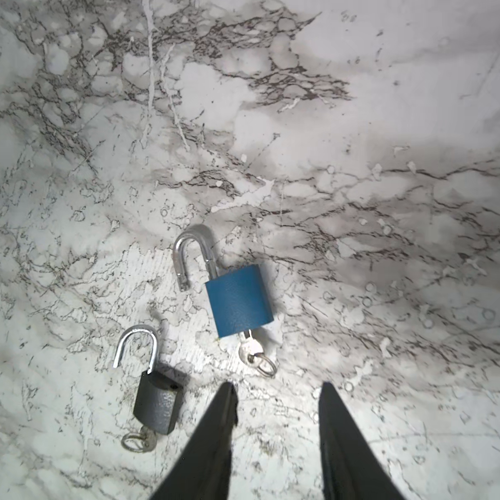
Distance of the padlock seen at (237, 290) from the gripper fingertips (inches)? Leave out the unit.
3.2
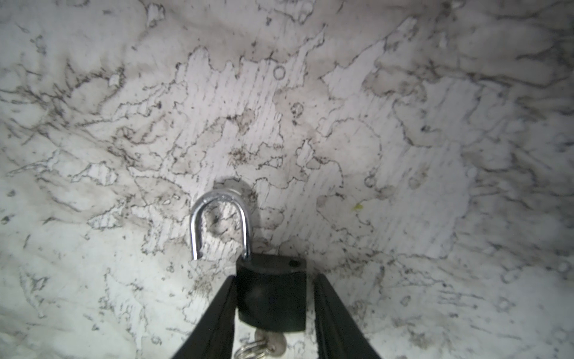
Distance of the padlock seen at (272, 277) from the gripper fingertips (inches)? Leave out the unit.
0.6
